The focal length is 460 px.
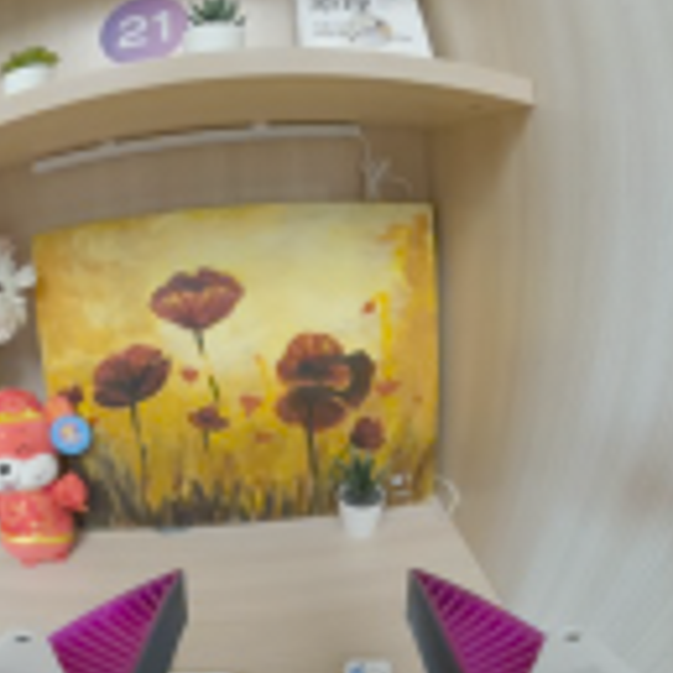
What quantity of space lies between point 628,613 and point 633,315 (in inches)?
8.43

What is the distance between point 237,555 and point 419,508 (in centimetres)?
25.7

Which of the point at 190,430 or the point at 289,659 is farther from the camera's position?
the point at 190,430

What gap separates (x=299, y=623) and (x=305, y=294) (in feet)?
1.209

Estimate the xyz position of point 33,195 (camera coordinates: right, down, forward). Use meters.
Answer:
(-0.386, -0.202, 0.483)

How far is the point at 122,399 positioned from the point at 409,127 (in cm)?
49.9

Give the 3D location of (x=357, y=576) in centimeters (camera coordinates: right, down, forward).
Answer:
(2.9, 27.2, 47.3)

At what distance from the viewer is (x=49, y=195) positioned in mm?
489

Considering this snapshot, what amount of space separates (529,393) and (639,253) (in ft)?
0.609

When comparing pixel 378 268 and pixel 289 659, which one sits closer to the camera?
pixel 289 659

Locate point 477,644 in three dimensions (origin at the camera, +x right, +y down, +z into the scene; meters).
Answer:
(0.039, 0.077, 0.094)

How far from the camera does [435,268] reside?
56.9 centimetres

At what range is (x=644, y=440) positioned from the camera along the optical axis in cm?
25.2

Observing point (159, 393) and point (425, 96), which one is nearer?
point (425, 96)

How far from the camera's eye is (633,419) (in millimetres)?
264

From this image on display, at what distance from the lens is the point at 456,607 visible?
0.374 ft

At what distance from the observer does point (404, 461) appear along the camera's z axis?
586 millimetres

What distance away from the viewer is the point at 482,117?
0.423 metres

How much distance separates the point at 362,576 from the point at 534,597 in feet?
0.668

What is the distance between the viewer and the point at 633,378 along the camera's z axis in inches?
10.44

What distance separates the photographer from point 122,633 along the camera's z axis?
0.092 m
